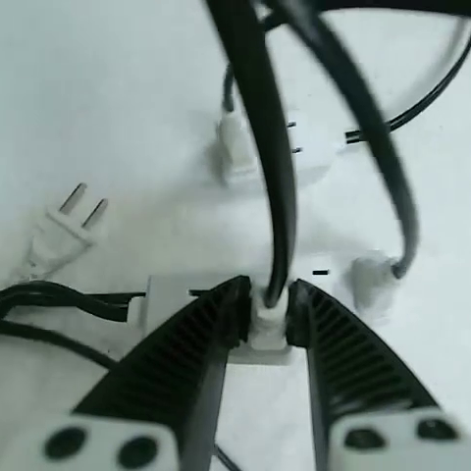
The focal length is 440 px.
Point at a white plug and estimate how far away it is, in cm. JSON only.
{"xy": [63, 237], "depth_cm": 19.2}
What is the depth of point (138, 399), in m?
0.085
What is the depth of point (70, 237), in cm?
19.2
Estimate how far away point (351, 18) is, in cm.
22.3
